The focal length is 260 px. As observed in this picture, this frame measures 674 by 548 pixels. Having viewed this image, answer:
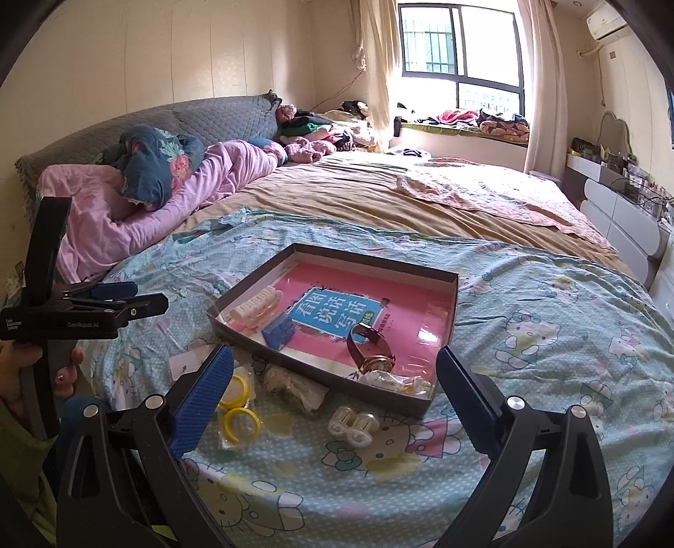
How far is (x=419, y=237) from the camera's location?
553 millimetres

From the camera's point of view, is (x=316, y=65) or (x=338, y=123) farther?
(x=316, y=65)

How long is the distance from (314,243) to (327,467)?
455mm

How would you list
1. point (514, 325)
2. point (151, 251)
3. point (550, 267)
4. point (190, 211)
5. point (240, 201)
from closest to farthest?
point (514, 325) → point (550, 267) → point (151, 251) → point (190, 211) → point (240, 201)

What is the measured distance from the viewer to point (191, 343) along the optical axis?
12.69 inches

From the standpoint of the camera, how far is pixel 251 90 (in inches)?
72.47

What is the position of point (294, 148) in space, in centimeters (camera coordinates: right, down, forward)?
(-27.6, -89.7, 162.9)

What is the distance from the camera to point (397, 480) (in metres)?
0.17

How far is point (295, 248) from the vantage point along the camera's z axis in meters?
0.49

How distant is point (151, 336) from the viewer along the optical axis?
32.6 cm

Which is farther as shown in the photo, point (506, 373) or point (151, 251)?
point (151, 251)

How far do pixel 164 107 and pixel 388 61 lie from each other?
7.067 feet

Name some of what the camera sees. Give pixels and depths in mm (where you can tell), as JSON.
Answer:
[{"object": "small blue box", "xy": [278, 332], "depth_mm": 307}, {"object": "brown-strap watch", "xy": [371, 350]}, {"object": "small clear bag", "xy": [395, 381]}, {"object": "shallow dark box tray", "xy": [320, 372], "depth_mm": 247}]

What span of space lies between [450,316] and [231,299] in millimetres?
317

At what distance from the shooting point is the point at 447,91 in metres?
2.40

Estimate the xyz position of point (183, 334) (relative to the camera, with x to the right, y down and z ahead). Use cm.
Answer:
(-23.1, 8.7, 34.0)

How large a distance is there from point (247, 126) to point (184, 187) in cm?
130.0

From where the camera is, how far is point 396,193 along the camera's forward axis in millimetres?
830
